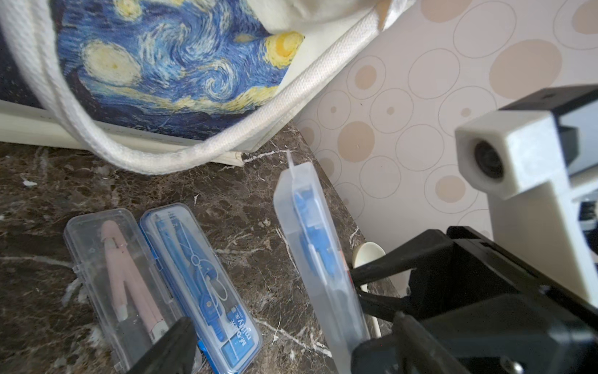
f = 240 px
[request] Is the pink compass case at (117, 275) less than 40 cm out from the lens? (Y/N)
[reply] Y
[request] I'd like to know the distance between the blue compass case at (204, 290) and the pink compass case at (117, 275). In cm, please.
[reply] 6.8
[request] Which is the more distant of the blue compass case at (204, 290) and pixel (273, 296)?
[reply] pixel (273, 296)
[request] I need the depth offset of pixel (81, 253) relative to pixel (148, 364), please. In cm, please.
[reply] 10.1
